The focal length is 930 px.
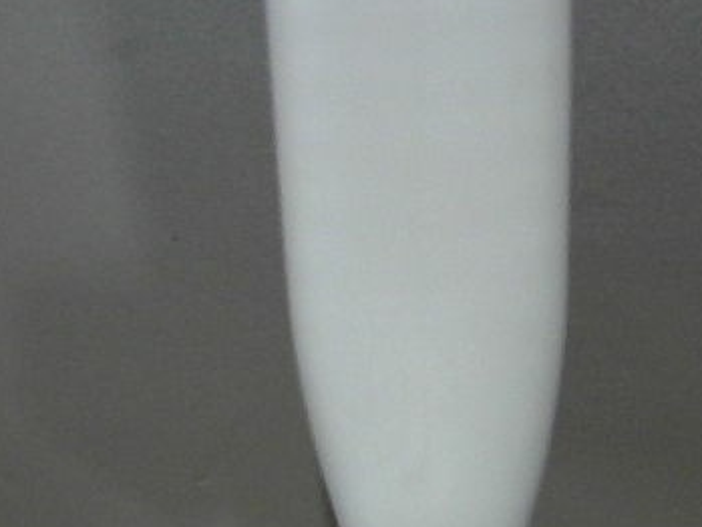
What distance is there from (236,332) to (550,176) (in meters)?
0.087

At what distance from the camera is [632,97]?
18.3 centimetres

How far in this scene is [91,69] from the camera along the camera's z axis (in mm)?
190

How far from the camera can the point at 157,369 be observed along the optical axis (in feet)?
0.651

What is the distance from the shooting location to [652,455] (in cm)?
19.3

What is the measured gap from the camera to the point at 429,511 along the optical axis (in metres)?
0.126

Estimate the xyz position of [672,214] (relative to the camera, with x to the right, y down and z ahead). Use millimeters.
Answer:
(64, -10, 186)

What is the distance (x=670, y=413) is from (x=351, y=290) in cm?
9.5

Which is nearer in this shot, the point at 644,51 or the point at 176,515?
the point at 644,51

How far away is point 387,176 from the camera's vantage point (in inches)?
4.95

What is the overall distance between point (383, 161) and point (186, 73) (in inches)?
3.05

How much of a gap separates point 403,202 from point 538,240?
0.020 meters

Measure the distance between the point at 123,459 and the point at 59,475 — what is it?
0.015m

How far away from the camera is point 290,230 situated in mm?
138

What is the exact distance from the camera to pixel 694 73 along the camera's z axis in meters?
0.182

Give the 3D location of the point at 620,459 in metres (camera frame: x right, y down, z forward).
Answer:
(0.056, 0.041, 0.194)

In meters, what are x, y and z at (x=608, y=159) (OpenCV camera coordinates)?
(0.051, -0.020, 0.185)

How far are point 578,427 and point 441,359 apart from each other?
0.261 ft

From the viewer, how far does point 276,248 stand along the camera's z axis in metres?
0.193
